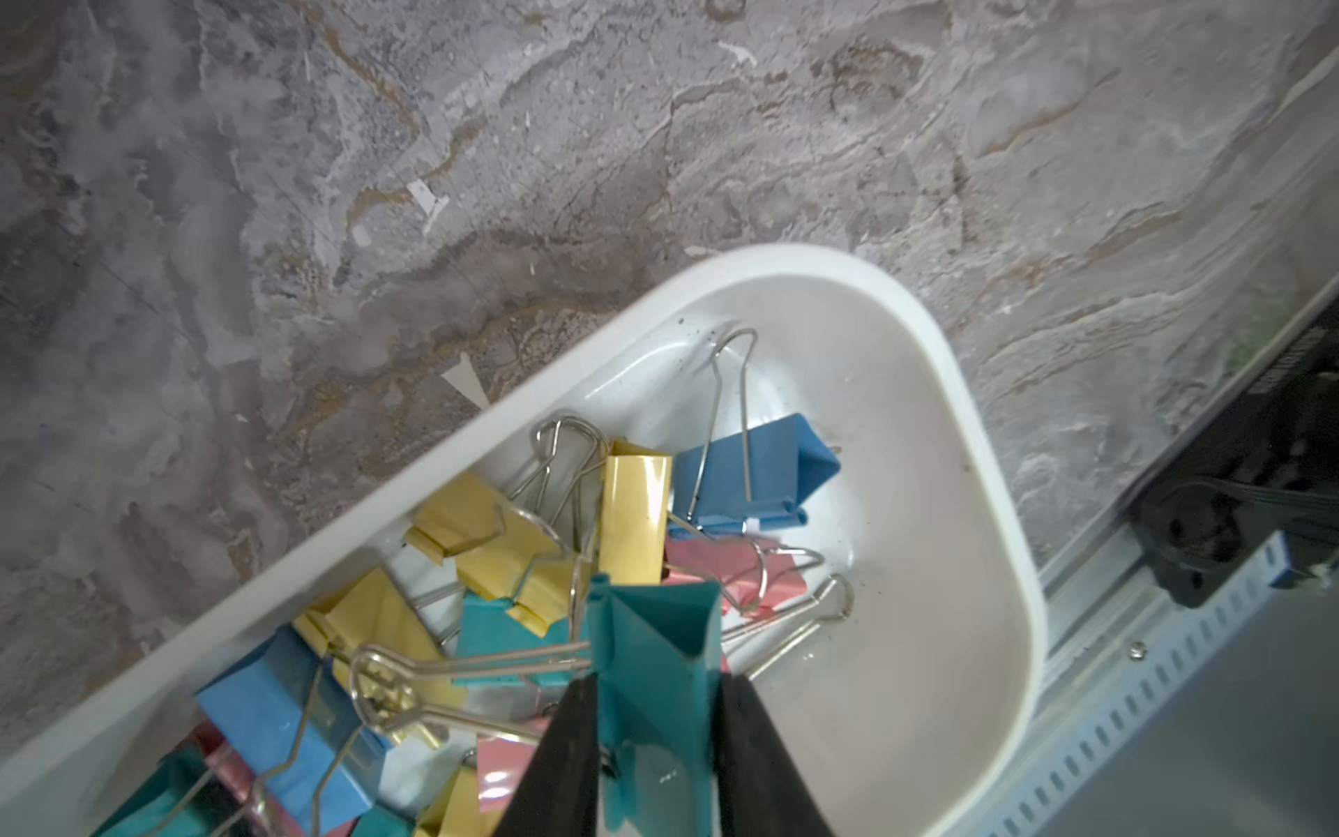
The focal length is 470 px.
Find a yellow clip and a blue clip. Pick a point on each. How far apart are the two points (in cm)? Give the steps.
Yellow clip: pixel (634, 513), depth ≈ 13.4 cm
Blue clip: pixel (253, 702), depth ≈ 11.9 cm
Gap in the image plane ≈ 10.6 cm
Depth gap = 13.4 - 11.9 = 1.5 cm
Distance = √(gap in the image plane² + depth gap²) = √(10.6² + 1.5²) = 10.7 cm
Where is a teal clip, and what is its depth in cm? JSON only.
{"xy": [490, 632], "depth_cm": 14.6}
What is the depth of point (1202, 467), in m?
0.211
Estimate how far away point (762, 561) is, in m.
0.165
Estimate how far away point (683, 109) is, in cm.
14.1
